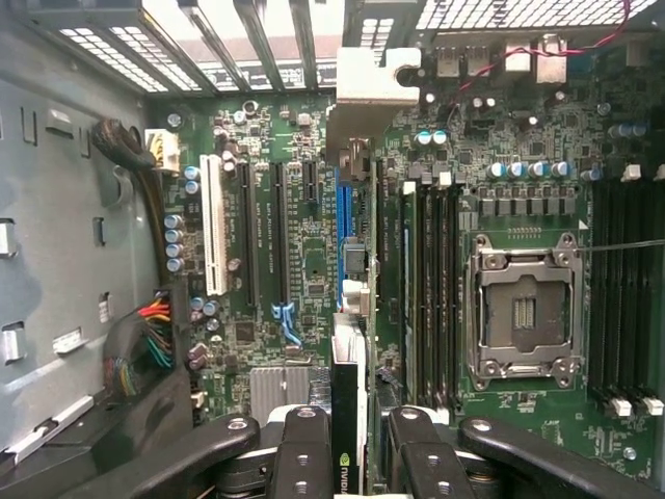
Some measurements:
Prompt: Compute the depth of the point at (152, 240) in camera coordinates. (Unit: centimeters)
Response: 26.0 cm.

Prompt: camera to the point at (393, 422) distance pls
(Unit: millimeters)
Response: Depth: 106 mm.

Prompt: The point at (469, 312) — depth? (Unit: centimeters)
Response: Close to 26.4 cm.

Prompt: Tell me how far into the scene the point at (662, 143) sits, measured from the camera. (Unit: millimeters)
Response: Close to 253 mm.

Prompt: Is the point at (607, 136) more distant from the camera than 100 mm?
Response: yes

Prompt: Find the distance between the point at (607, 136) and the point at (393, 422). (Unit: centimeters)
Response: Estimated: 24.9 cm.

